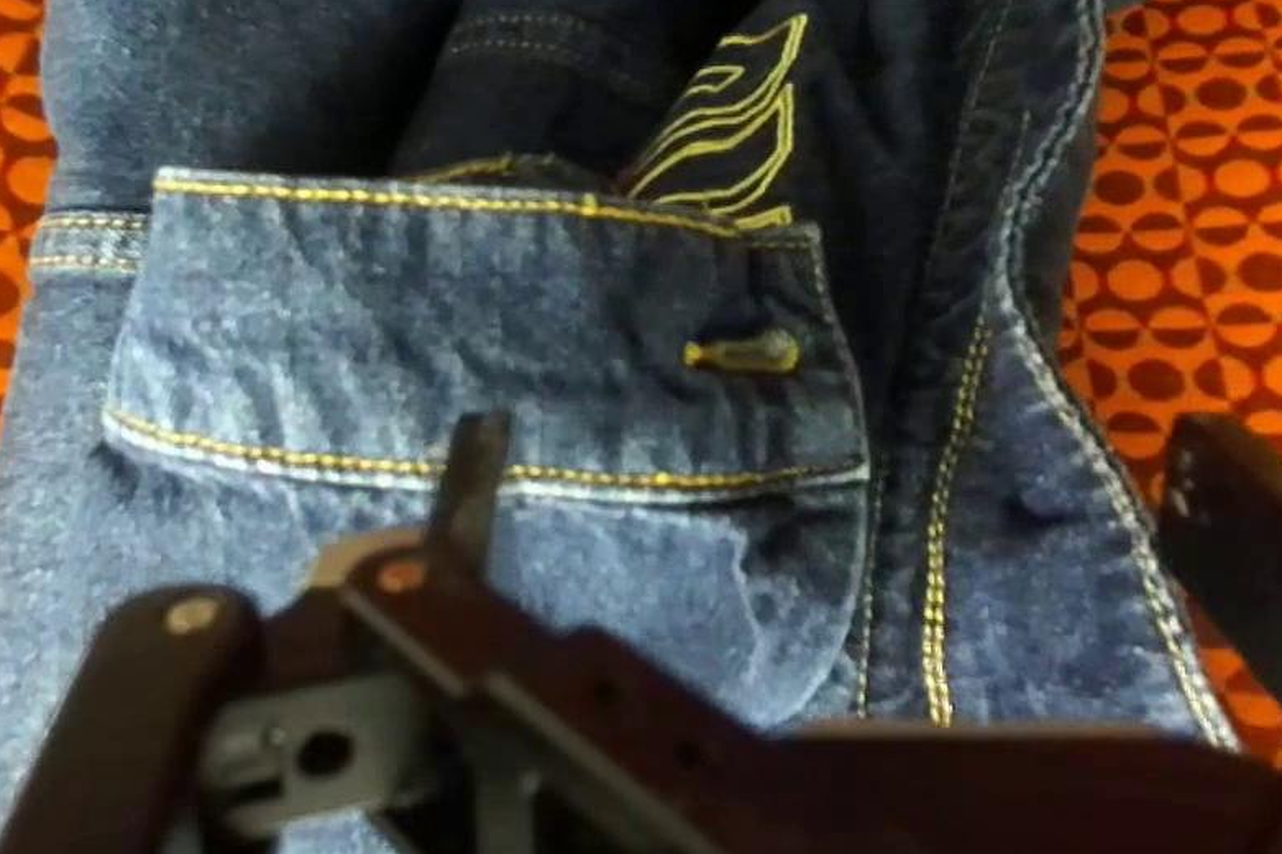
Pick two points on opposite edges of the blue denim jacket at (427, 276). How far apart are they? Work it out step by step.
True size ≈ 18.8 cm
Endpoints: (33, 281), (1064, 270)
Apparent size = √((1064 − 33)² + (281 − 270)²) = 1031 px
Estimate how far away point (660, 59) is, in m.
0.284
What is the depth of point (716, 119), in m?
0.248
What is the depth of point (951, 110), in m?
0.243
